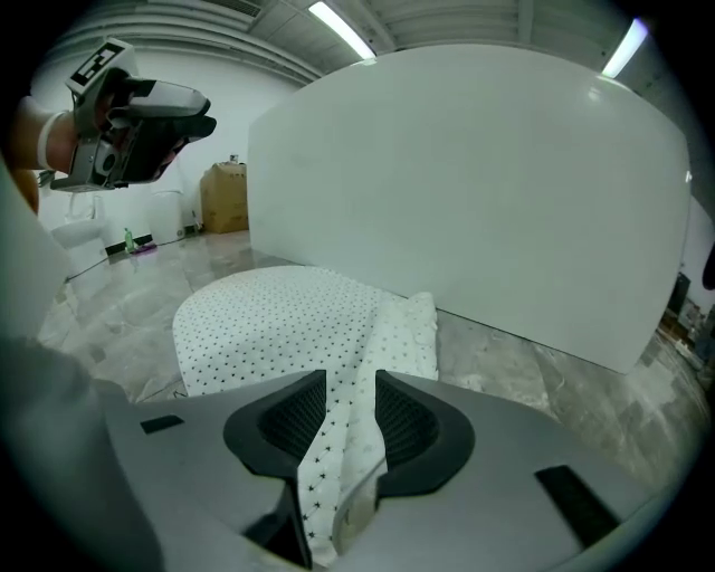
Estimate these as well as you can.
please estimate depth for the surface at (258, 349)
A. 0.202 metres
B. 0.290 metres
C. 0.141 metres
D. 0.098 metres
A. 0.202 metres
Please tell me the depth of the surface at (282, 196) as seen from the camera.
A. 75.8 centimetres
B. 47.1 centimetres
B. 47.1 centimetres
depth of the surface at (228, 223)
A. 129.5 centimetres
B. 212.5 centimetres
A. 129.5 centimetres
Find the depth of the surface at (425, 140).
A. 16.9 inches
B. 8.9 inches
B. 8.9 inches
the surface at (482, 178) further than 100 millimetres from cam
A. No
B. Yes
B. Yes
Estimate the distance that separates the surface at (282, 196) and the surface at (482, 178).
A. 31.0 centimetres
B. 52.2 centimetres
B. 52.2 centimetres
